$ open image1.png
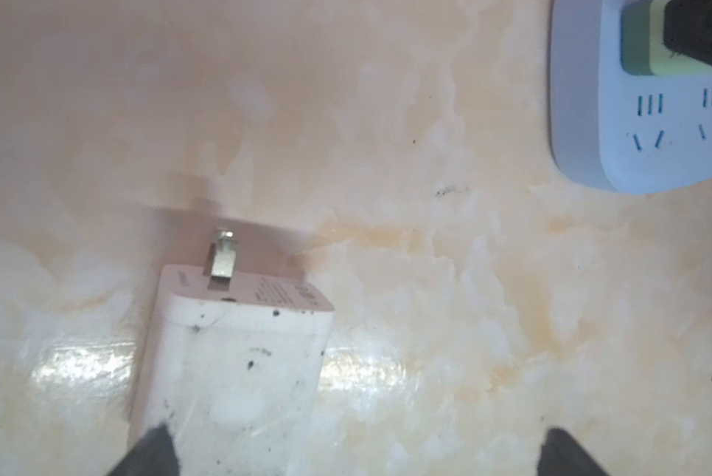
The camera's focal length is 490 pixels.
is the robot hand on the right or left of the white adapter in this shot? Right.
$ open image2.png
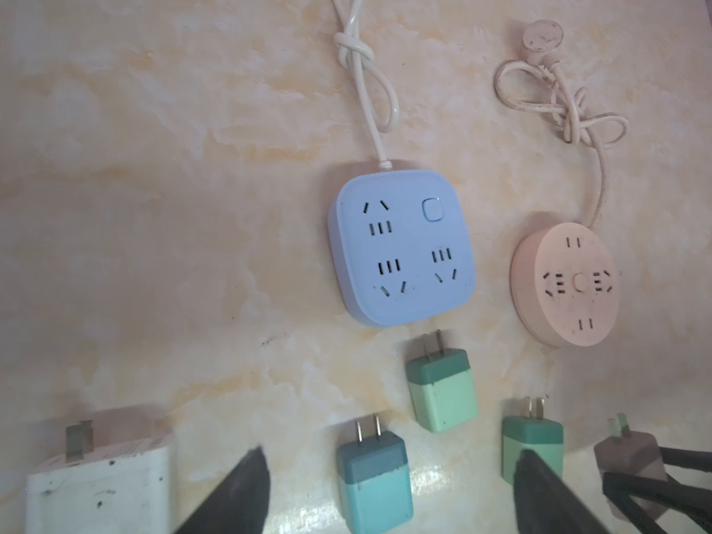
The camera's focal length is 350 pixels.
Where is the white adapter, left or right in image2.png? Left.
